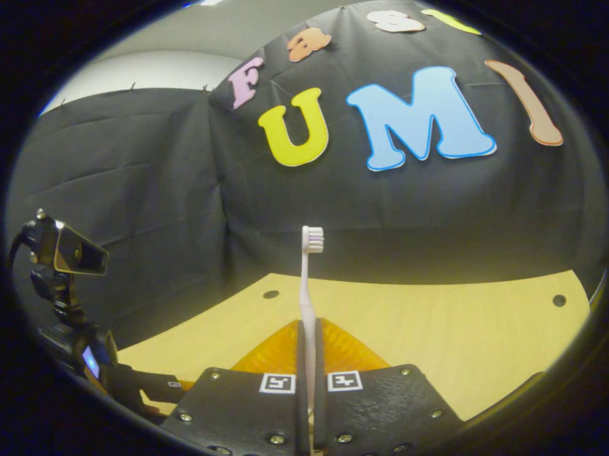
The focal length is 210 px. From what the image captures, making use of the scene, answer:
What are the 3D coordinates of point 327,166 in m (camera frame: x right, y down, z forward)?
(0.070, -0.216, 0.595)

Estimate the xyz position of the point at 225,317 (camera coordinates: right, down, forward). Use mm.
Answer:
(-213, 270, 465)

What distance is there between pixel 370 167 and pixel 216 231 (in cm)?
77.5

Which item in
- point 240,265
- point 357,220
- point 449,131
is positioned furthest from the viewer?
point 240,265

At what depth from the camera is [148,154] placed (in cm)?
70.1

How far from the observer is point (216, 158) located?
0.932m

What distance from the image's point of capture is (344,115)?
0.510 metres

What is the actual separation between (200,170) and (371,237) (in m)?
0.869

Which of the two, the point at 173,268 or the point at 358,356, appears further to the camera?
the point at 173,268

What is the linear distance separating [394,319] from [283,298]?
309 millimetres

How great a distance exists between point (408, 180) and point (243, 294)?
0.617m

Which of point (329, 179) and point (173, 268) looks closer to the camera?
point (329, 179)

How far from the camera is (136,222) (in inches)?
26.34

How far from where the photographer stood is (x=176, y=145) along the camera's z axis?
31.53 inches

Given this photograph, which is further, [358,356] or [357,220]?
[357,220]

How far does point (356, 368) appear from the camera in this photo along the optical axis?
0.073 meters

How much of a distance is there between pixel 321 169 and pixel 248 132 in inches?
16.34

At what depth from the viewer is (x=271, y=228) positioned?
2.630 feet

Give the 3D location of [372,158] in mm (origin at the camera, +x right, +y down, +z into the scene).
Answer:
(182, -215, 501)

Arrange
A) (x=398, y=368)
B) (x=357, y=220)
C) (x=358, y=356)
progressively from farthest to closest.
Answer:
(x=357, y=220) → (x=358, y=356) → (x=398, y=368)

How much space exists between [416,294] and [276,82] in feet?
3.135

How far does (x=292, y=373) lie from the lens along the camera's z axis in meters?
0.071

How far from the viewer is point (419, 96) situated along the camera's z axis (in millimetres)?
340
